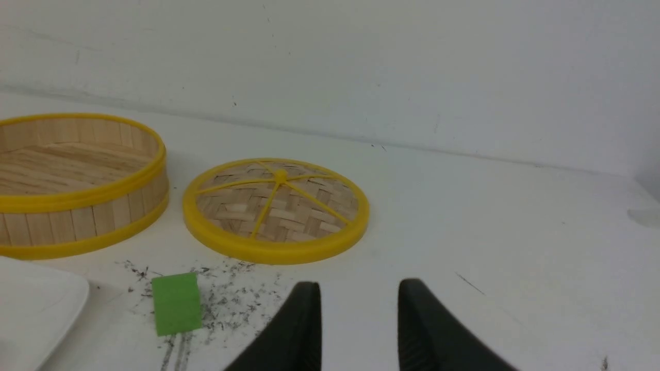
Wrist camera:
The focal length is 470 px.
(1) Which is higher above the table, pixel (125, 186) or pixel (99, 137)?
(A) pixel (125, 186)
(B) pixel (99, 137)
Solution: (A) pixel (125, 186)
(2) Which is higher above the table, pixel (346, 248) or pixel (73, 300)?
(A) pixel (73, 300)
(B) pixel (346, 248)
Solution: (A) pixel (73, 300)
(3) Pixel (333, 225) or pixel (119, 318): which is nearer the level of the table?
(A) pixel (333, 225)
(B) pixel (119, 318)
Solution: (B) pixel (119, 318)
